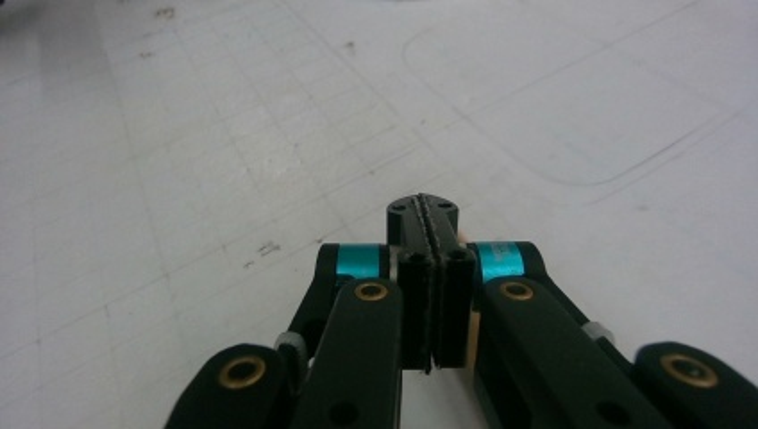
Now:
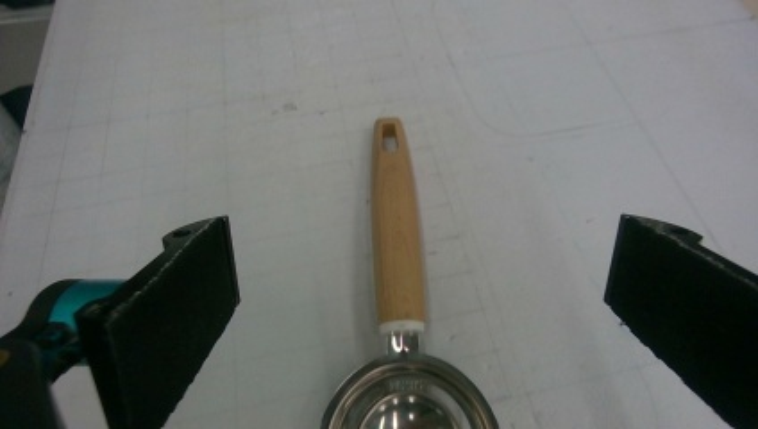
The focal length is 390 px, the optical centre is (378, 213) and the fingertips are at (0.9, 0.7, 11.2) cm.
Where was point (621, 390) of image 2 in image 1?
out of view
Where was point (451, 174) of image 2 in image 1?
[553, 268]
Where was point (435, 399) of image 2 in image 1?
out of view
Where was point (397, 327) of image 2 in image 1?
out of view
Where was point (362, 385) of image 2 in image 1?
out of view
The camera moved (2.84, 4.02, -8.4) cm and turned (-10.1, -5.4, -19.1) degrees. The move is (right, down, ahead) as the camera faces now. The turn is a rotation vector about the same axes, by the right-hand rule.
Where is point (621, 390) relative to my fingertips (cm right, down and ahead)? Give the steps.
Match in image 1: out of view, so can't triangulate
Depth by eye ≈ 17.0 cm
Right of the camera = (x − centre x) × depth ÷ focal length = (621 − 378) × 17.0 ÷ 390 = 10.6 cm
Down from the camera = (y − centre y) × depth ÷ focal length = (390 − 213) × 17.0 ÷ 390 = 7.7 cm
Offset = (right, down, depth) − fingertips = (10.6, 7.7, 17.0) − (0.9, 0.7, 11.2) = (9.7, 7.0, 5.8) cm
Would the fingertips close on that exact spot? no
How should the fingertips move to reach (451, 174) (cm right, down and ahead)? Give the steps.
Match in image 1: (553, 268)
Lens distortion: small
Corrected for the turn = (553, 268) rotated by (10.1, 5.4, 19.1) degrees = (577, 263)
Parallax in x = 577 − 451 = 126 px
Pixels from centre = 577 − 378 = 199 px
Depth = (focal length × move right − pixels from centre × move ahead) ÷ parallax = (390 × 2.84 − 199 × (-8.4)) ÷ 126 = (1107.6 − (-1671.6)) ÷ 126 = 2779.2 ÷ 126 = 22.1 cm
Right of the camera = (x − centre x) × depth ÷ focal length = (451 − 378) × 22.1 ÷ 390 = 4.1 cm
Down from the camera = (y − centre y) × depth ÷ focal length = (174 − 213) × 22.1 ÷ 390 = -2.2 cm
Offset = (right, down, depth) − fingertips = (4.1, -2.2, 22.1) − (0.9, 0.7, 11.2) = (3.2, -2.9, 10.9) cm
Would the fingertips close on that exact spot? no
